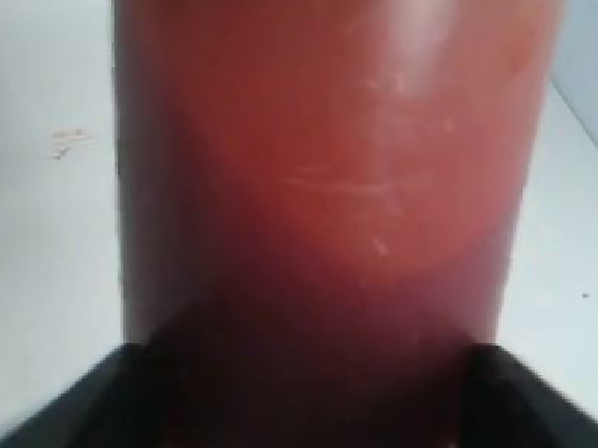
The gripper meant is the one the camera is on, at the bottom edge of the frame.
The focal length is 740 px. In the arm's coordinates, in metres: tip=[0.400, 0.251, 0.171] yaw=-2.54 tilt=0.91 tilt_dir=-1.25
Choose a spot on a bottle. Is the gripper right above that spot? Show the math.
Bottle: at (313, 170)
Spot straight below the gripper: (306, 436)
Error right in the image ≈ -0.016 m
Error up in the image ≈ 0.021 m
Image right, in the arm's axes = (cos(yaw), sin(yaw)) = (cos(-2.54), sin(-2.54)) = (-0.824, -0.566)
Image up, in the arm's axes = (-sin(yaw), cos(yaw)) = (0.566, -0.824)
Move = error right × image right + error up × image up = -0.016 × (-0.824, -0.566) + 0.021 × (0.566, -0.824) = (0.025, -0.008) m
Goal = tip + move = (0.400, 0.251) + (0.025, -0.008) = (0.425, 0.243) m
Distance to move = √(0.025² + (-0.008)²) = 0.026 m
Lined up (within 0.02 m)? 0.026 ≥ 0.02, so no
